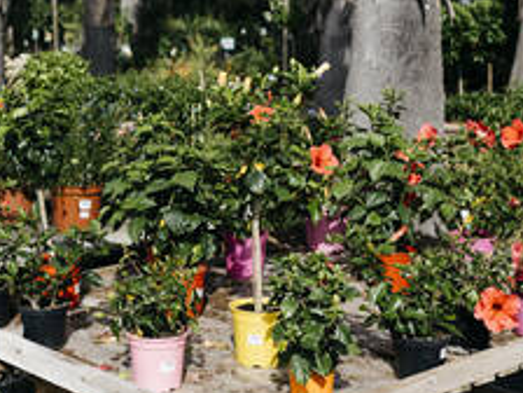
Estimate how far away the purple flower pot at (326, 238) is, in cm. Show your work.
Edge pixels: (326, 215), (326, 255)
Actual size: about 22.6 cm
Size in pixels = 255 - 215 = 40 px
Focal length: about 920 px
Depth = focal length * actual size / size in pixels = 920 * 22.6 / 40 = 519.8 cm
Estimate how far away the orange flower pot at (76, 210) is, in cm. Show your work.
Edge pixels: (51, 208), (100, 208)
Actual size: about 31.1 cm
Size in pixels = 100 - 51 = 49 px
Depth = focal length * actual size / size in pixels = 920 * 31.1 / 49 = 583.9 cm
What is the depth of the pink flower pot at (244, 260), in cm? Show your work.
Edge pixels: (242, 237), (242, 282)
Actual size: about 24.4 cm
Size in pixels = 282 - 237 = 45 px
Depth = focal length * actual size / size in pixels = 920 * 24.4 / 45 = 498.8 cm
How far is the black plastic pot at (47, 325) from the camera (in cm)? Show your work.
Edge pixels: (21, 326), (67, 326)
Actual size: about 20.0 cm
Size in pixels = 67 - 21 = 46 px
Depth = focal length * actual size / size in pixels = 920 * 20.0 / 46 = 400.0 cm
